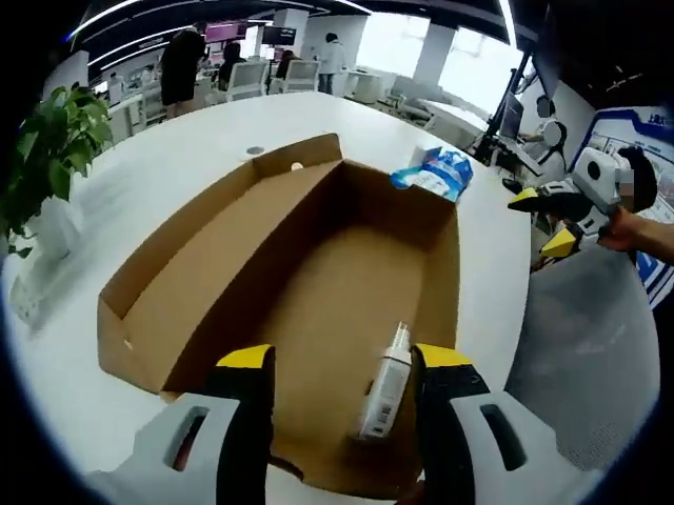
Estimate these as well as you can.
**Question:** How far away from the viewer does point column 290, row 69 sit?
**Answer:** Roughly 213 cm

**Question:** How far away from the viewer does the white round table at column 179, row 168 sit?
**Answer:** Roughly 34 cm

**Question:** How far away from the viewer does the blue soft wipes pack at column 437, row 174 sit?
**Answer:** Roughly 42 cm

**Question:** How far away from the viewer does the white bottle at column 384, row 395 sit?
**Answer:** Roughly 15 cm

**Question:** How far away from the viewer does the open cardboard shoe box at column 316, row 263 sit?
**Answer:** Roughly 26 cm

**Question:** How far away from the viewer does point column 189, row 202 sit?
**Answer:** Roughly 22 cm

